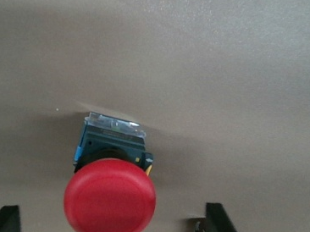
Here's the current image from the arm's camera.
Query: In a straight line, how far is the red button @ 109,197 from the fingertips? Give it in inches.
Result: 1.4
